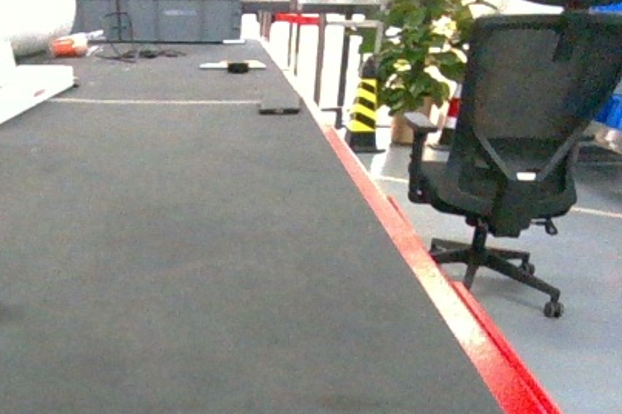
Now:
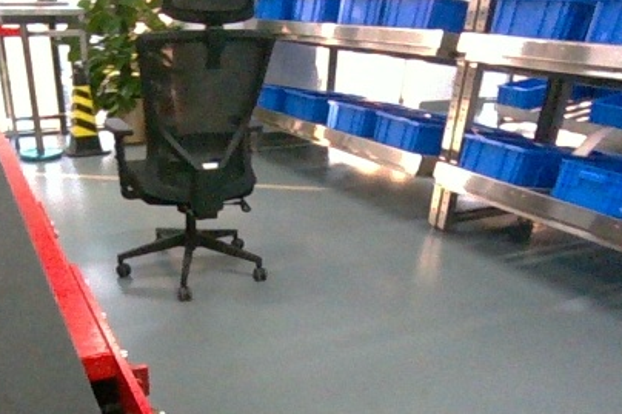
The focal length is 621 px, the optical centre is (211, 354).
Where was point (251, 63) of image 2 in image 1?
[611, 57]
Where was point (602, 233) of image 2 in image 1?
out of view
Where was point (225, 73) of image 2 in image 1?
[573, 67]
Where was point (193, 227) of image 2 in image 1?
[481, 243]
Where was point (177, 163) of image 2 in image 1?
[484, 170]
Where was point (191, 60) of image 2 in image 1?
[535, 50]
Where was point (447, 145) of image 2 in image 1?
out of view
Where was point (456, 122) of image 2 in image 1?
out of view
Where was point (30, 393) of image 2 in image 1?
out of view
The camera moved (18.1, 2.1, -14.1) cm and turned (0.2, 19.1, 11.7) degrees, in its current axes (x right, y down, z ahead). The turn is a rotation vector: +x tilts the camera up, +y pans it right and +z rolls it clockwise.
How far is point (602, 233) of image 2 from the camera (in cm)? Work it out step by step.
Match in image 1: out of view, so can't triangulate
Depth by eye ≈ 236.0 cm
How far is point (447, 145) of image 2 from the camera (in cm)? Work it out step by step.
Match in image 1: out of view, so can't triangulate
Depth by eye ≈ 302.8 cm
